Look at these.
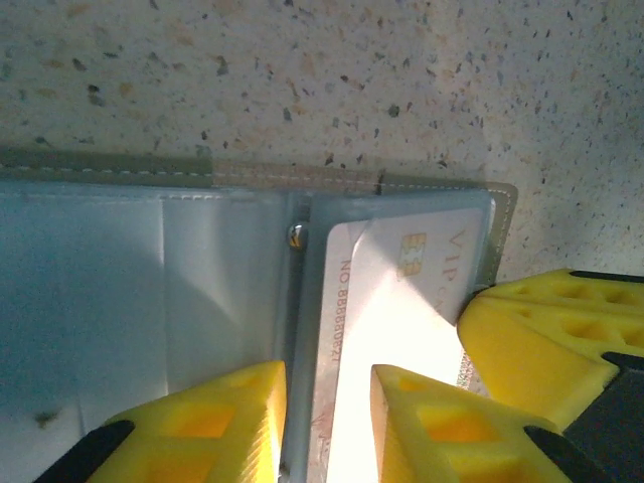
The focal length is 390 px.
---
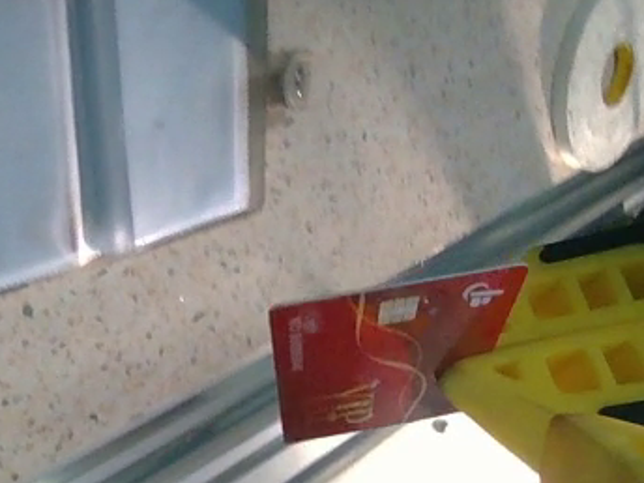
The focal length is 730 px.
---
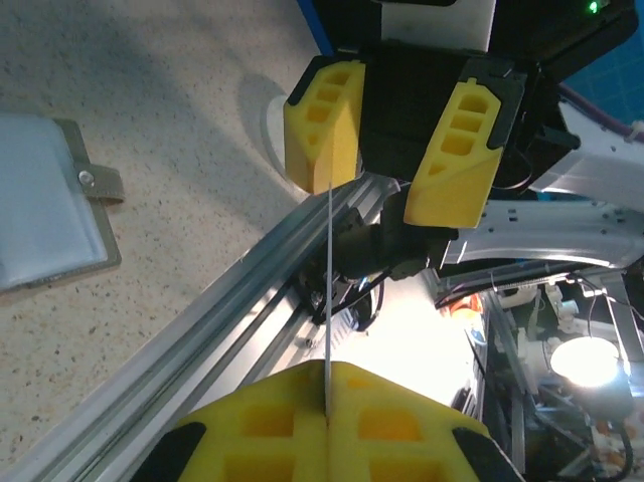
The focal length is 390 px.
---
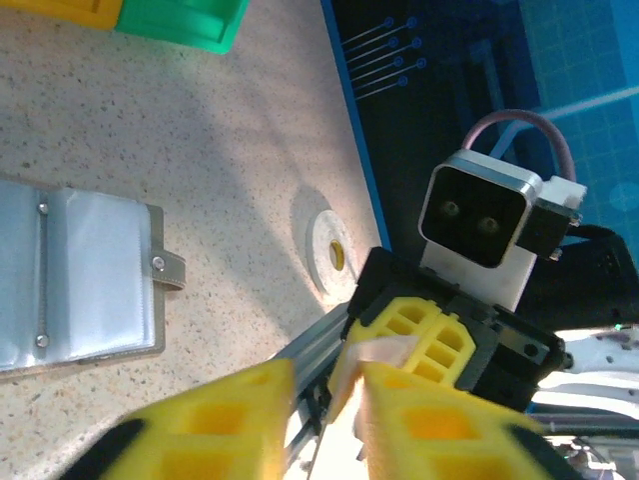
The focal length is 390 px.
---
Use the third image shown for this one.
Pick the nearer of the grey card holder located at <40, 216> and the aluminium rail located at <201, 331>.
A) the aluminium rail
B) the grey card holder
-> B
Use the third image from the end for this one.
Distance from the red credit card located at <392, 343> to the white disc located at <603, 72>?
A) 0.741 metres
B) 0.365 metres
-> B
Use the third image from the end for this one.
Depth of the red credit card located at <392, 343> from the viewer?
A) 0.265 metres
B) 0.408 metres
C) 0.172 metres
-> C
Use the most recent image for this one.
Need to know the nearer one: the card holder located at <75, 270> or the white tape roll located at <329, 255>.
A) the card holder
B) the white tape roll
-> A
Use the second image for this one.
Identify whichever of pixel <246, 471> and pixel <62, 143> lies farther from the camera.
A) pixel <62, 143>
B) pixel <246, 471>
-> B
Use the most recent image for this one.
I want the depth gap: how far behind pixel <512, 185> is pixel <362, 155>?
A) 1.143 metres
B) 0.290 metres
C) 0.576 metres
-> C
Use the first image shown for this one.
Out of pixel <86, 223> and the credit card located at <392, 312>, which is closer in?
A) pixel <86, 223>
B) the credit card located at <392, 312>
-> A
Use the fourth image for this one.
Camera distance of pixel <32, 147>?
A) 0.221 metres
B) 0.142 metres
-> A
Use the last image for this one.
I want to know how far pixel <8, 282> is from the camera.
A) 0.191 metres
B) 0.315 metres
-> A
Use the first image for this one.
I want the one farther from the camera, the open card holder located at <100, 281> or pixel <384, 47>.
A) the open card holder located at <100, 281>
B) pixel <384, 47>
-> B
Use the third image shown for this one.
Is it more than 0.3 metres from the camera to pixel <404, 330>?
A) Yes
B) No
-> A
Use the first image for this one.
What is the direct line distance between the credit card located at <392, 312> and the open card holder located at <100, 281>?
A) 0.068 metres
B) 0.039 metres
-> A
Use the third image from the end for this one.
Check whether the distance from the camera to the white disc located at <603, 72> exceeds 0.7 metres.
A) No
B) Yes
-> A
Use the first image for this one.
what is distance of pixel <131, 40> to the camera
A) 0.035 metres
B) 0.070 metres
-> B
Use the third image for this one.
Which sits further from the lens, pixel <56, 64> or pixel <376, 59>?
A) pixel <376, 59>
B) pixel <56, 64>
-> B
